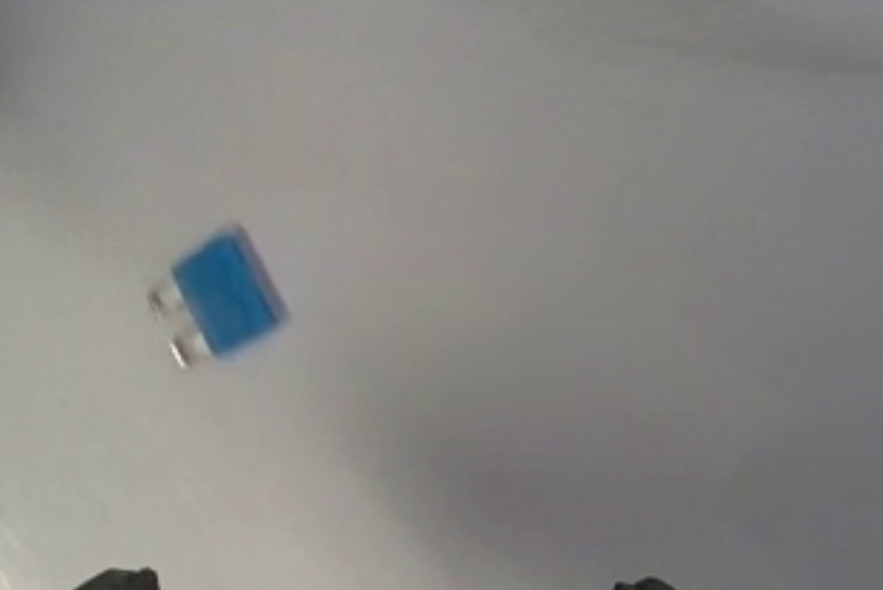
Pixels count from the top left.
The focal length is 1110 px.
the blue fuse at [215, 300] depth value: 7.8in
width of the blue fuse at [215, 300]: 0.8in
